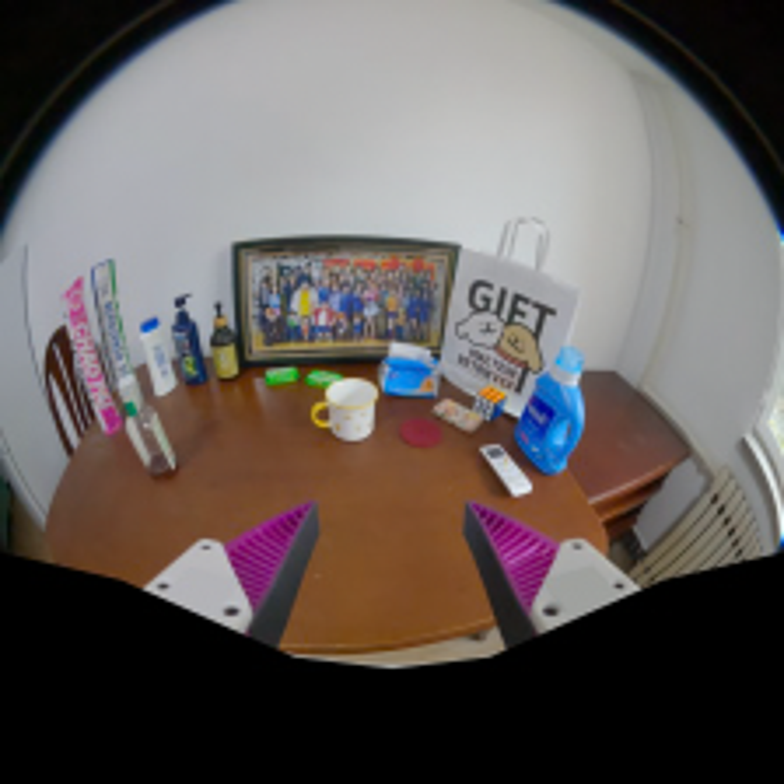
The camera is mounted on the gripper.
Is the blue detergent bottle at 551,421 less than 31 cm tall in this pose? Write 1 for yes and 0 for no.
1

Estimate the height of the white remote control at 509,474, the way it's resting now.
1.8 cm

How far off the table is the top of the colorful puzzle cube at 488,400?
5.5 cm

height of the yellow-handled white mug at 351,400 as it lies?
9.2 cm

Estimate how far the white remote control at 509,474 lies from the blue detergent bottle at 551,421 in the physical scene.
12.7 cm

